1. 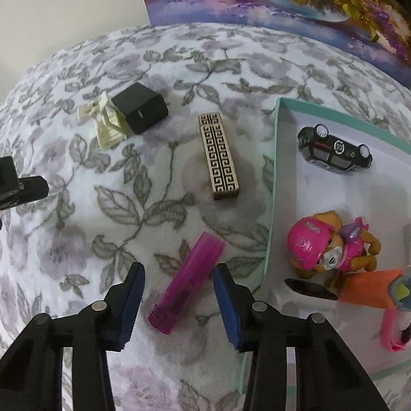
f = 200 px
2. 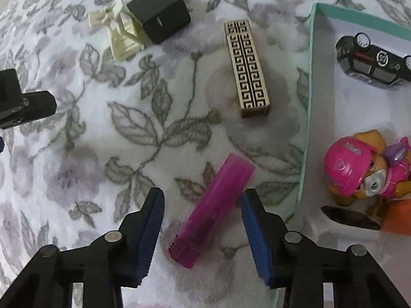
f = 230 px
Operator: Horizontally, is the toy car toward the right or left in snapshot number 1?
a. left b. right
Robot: b
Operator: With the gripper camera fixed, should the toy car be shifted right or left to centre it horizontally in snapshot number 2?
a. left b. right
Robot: a
